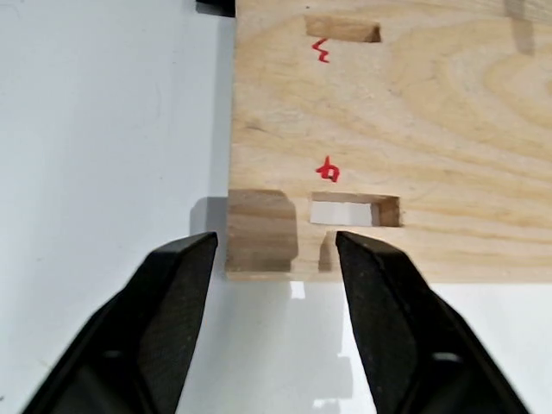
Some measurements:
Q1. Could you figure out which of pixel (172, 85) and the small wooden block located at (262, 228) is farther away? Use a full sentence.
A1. Seen from the camera, of pixel (172, 85) and the small wooden block located at (262, 228) the further one is pixel (172, 85).

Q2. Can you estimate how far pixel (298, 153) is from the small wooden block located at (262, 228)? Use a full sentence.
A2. Taking depth into account, the small wooden block located at (262, 228) and pixel (298, 153) are 3.9 centimetres apart.

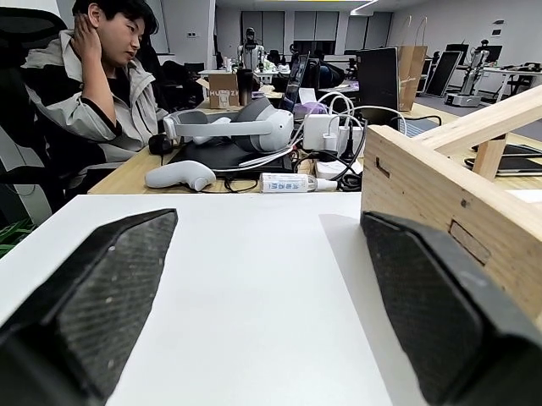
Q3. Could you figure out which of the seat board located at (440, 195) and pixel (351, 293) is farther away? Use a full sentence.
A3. Seen from the camera, of the seat board located at (440, 195) and pixel (351, 293) the further one is pixel (351, 293).

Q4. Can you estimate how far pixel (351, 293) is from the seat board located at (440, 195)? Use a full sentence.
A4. Taking depth into account, the seat board located at (440, 195) and pixel (351, 293) are 14.0 centimetres apart.

